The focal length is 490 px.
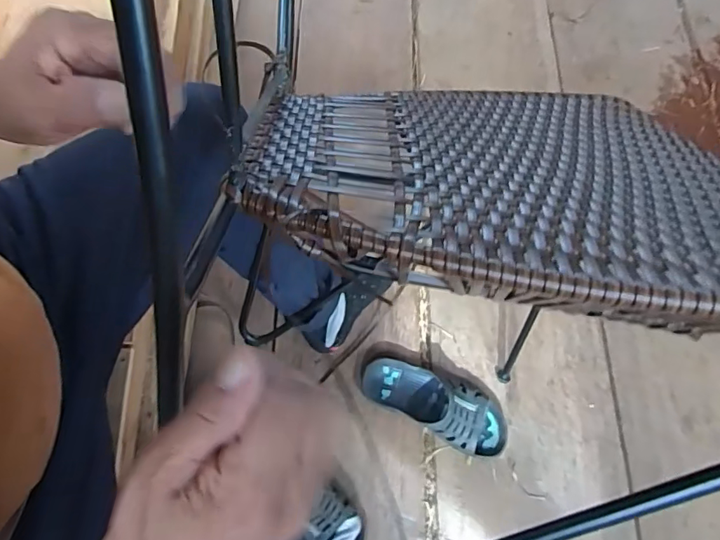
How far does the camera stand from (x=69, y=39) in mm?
245

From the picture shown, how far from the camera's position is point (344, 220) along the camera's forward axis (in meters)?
0.28

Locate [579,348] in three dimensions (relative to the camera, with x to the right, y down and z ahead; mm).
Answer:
(381, 137, 868)

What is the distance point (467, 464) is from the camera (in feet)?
2.63

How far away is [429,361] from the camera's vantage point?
872 mm

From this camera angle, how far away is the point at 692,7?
46.56 inches

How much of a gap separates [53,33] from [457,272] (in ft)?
0.79

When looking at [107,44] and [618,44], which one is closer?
[107,44]

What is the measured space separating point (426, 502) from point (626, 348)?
1.421 feet

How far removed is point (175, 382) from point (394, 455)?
0.65 metres

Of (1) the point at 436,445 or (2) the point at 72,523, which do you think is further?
(1) the point at 436,445

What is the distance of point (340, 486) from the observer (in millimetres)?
760

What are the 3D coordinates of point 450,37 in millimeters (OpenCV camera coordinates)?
(210, -542, 1157)

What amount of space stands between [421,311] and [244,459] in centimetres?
73.0

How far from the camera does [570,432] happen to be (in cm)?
81.3

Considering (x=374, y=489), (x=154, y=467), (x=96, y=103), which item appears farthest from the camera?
(x=374, y=489)

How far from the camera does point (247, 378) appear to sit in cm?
18.4

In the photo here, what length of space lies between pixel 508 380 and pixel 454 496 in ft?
0.68

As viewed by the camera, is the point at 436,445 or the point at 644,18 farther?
the point at 644,18

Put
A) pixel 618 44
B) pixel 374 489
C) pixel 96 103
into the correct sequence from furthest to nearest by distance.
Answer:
pixel 618 44 > pixel 374 489 > pixel 96 103

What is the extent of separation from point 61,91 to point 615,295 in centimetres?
30.1

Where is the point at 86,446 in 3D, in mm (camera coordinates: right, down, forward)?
(-249, 161, 444)

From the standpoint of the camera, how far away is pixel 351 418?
2.683 feet
